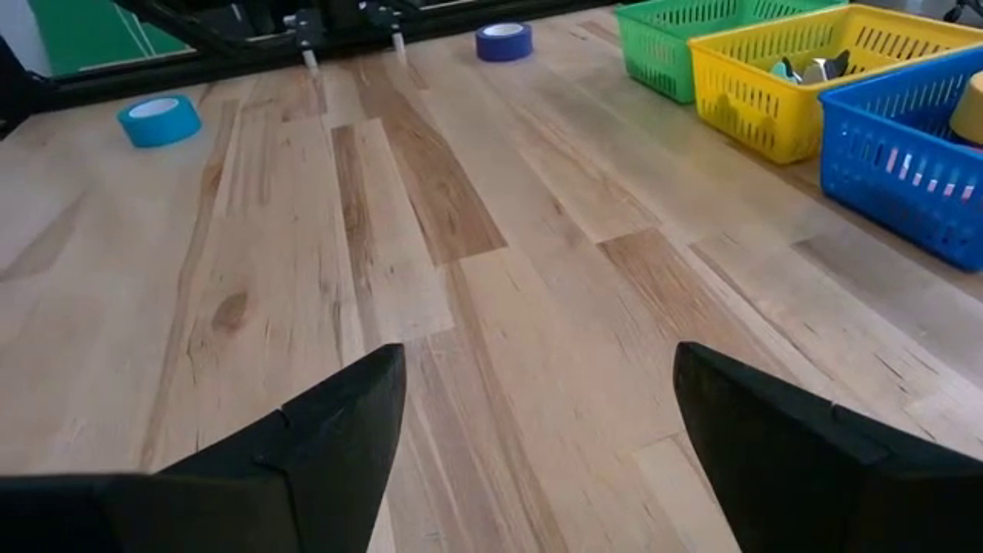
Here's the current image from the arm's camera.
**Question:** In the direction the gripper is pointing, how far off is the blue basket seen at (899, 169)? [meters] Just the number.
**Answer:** 0.146

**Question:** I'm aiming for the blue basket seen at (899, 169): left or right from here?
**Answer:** right

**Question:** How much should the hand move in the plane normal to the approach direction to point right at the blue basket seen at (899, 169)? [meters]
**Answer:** right by 0.182, then up by 0.021

